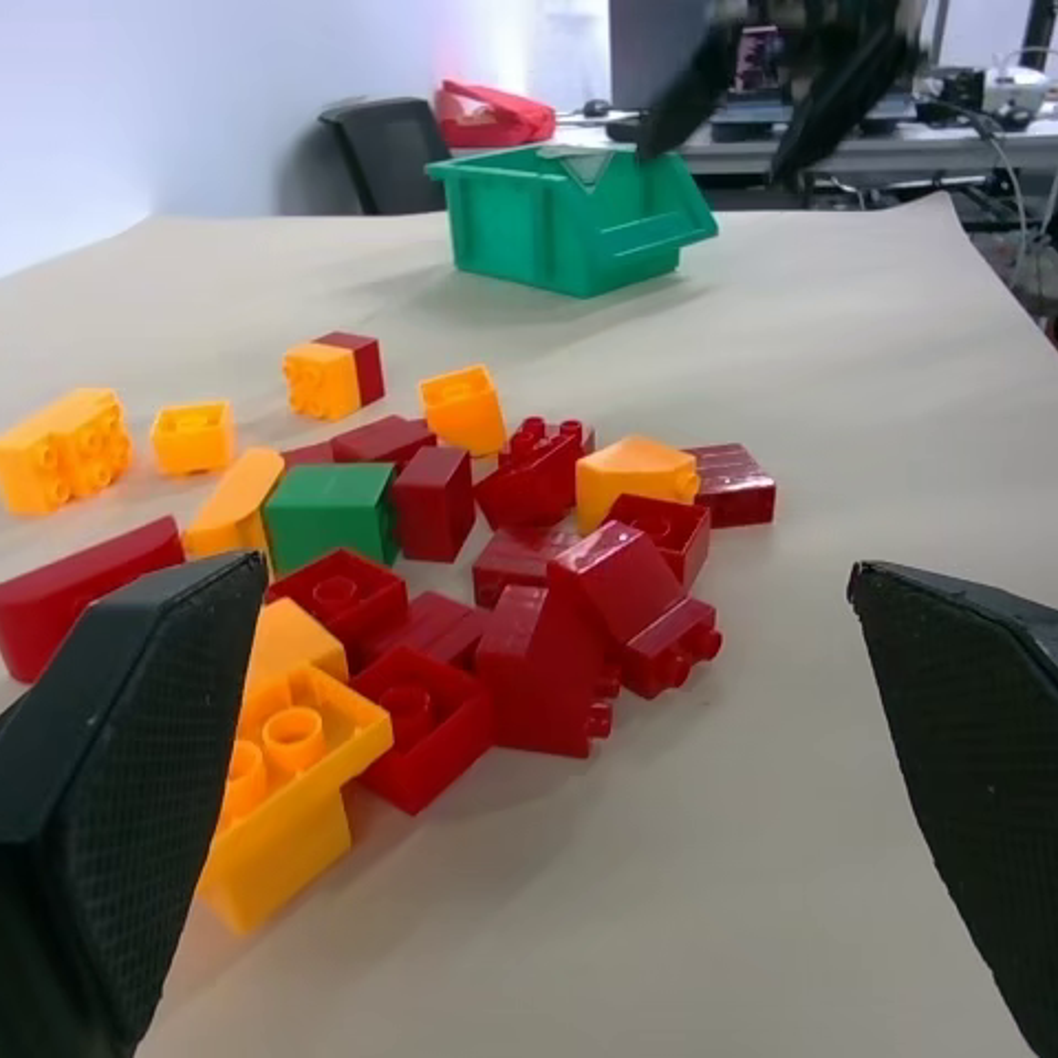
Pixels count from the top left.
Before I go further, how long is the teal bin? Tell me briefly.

Probably 18.1 cm.

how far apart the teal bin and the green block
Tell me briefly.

~33.7 cm

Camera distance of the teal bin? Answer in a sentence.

It's roughly 53.6 cm from the lens.

